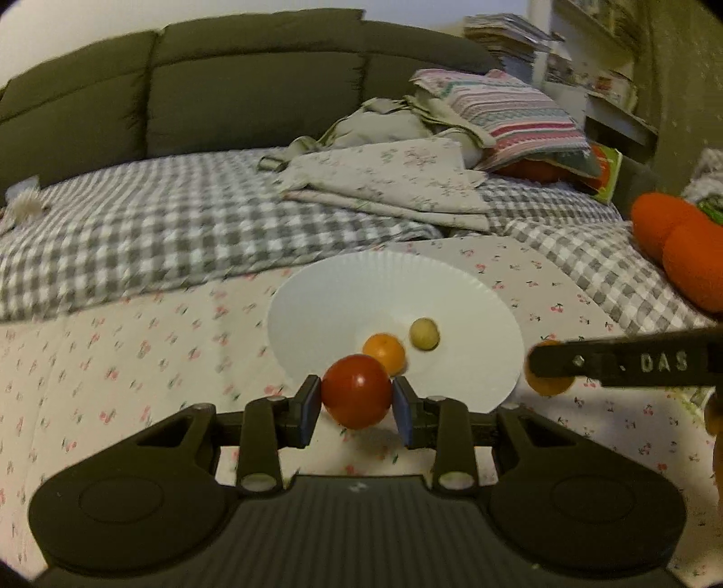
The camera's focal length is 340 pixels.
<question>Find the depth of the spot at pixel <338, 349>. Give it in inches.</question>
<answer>Roughly 11.1 in</answer>
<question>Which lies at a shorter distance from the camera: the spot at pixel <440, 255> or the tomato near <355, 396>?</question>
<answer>The tomato near <355, 396></answer>
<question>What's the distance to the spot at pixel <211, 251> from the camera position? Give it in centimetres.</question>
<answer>Roughly 35.6 cm</answer>
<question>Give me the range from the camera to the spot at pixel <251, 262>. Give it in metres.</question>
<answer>Roughly 0.365 m</answer>
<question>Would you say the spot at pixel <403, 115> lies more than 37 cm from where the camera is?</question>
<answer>Yes</answer>
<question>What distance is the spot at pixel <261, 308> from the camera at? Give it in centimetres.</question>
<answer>Roughly 33.0 cm</answer>
